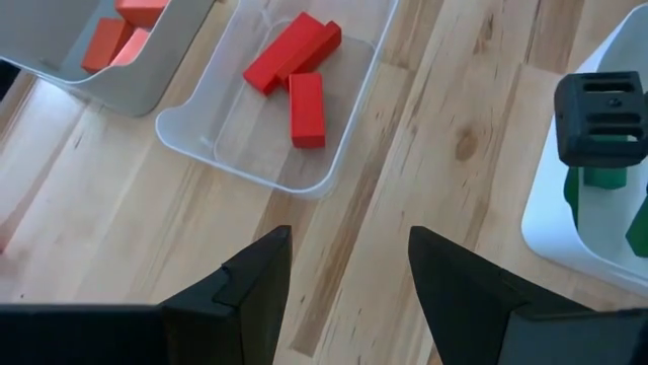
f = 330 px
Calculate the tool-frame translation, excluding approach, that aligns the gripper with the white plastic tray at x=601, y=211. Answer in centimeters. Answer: Move the gripper 23.0cm right and 6.3cm down.
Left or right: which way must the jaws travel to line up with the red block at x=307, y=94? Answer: Going by the photo, left.
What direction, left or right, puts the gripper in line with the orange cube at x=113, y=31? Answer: It's left for the orange cube at x=113, y=31.
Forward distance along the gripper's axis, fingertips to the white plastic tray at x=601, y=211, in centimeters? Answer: It's 16.3cm.
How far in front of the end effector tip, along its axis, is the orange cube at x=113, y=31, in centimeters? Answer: It's 27.8cm.
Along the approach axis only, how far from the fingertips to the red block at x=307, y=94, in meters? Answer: 0.206m.
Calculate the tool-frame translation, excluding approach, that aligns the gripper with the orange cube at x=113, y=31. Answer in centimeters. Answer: Move the gripper 23.5cm left and 9.1cm up.
